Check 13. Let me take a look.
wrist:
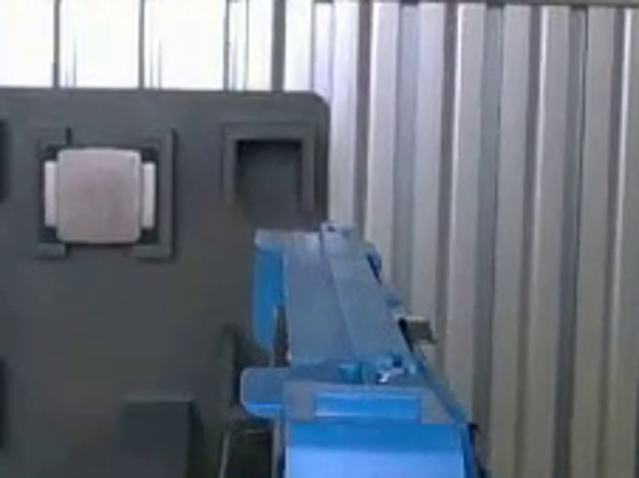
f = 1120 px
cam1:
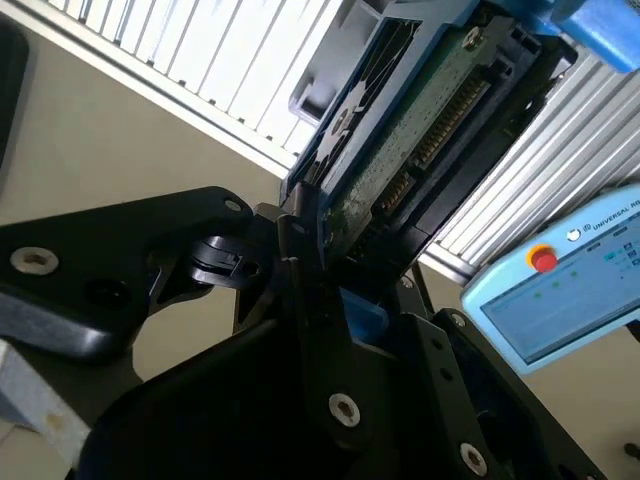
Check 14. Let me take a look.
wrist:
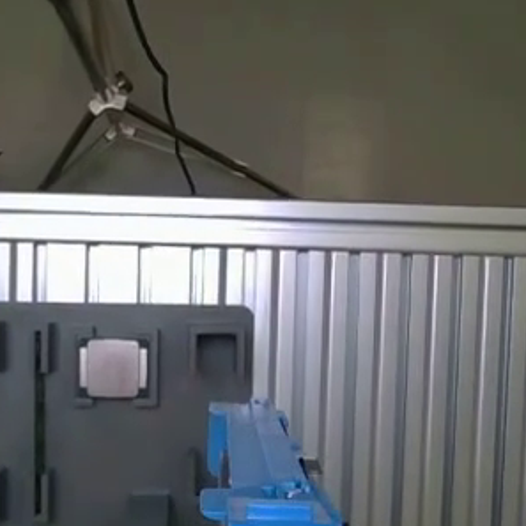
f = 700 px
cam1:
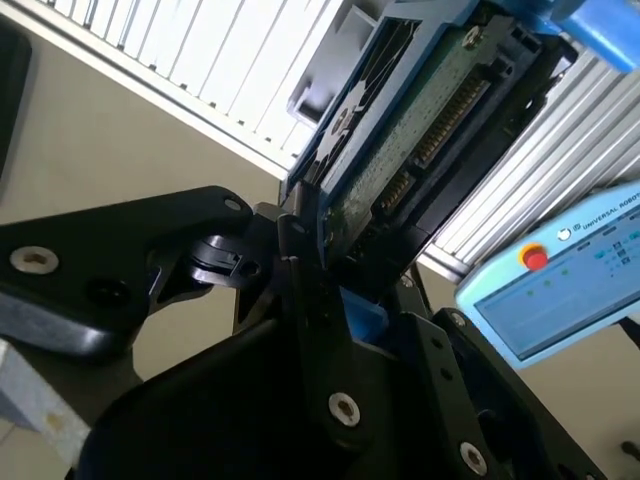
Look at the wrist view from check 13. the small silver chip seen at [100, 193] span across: 5.0 centimeters.
